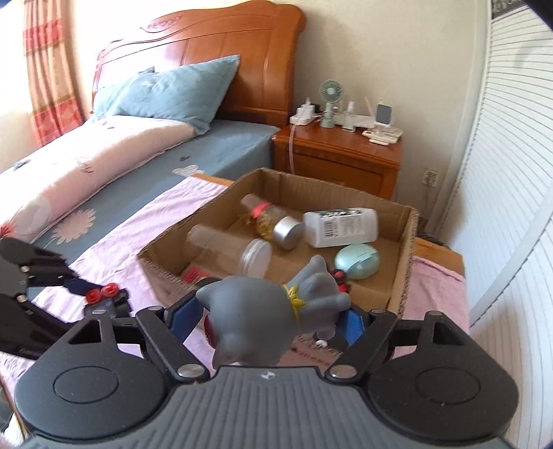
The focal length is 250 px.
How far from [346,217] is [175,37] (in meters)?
1.472

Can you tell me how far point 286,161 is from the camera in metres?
0.948

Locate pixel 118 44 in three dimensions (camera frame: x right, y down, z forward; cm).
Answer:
(-110.5, -143.0, 125.0)

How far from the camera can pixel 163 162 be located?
0.788 metres

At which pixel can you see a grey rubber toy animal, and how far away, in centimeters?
[256,301], 10.3 centimeters

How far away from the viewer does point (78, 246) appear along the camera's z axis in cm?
48.2

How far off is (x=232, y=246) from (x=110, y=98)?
174.0 centimetres

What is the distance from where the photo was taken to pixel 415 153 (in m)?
1.034

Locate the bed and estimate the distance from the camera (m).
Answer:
(114, 162), 0.673 m

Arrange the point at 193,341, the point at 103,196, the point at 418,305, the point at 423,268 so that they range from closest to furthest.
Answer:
the point at 193,341 < the point at 418,305 < the point at 423,268 < the point at 103,196

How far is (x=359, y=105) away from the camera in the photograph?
102.2cm

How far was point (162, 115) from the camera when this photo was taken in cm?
95.0

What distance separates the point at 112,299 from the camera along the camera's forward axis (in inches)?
7.96

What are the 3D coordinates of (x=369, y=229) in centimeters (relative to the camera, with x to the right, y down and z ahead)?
(12.5, -1.0, 30.0)

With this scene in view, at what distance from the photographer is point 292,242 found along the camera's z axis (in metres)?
0.325

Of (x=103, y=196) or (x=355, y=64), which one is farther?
(x=355, y=64)

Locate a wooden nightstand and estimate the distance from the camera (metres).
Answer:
(339, 155), 0.836 metres

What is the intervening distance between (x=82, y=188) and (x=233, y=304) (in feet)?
2.371

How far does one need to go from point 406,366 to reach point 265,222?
0.919ft

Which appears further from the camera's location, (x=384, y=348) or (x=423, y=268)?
(x=423, y=268)
